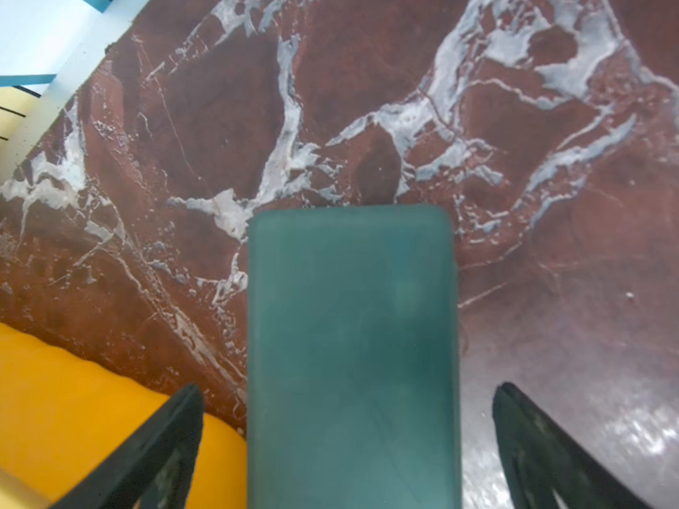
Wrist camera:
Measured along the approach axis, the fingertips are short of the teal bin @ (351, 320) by 12 mm.
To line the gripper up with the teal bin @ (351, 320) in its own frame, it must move 18 mm up.
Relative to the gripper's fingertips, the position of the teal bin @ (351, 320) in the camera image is higher.
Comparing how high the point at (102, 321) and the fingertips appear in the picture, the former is higher.
